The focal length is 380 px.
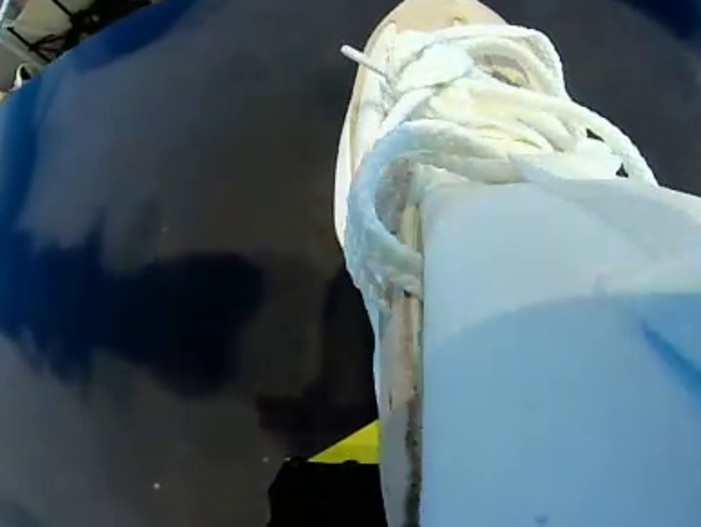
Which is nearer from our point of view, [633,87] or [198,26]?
[633,87]

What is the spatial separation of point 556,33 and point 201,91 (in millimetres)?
232

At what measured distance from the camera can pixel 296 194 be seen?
0.198m

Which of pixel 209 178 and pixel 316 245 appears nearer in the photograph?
pixel 316 245

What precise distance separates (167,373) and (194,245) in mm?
76

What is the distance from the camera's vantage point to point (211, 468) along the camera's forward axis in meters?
0.185

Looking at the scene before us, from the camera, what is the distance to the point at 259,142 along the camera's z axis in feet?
0.685

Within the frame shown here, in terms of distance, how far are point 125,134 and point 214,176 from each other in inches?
4.10

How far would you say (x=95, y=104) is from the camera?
0.854 feet

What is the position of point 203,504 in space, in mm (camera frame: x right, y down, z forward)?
(-92, 140, 183)

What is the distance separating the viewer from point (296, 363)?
183 millimetres

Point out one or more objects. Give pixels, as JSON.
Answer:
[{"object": "laces", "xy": [479, 129]}, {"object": "pale tongue", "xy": [640, 448]}]

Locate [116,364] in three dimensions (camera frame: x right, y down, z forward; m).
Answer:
(-0.155, 0.063, 0.210)

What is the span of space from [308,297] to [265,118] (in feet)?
0.357

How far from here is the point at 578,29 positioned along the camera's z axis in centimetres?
17.8

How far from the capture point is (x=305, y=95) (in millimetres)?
208

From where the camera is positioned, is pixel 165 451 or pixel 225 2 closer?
pixel 165 451

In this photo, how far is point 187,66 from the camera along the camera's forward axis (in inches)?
9.32
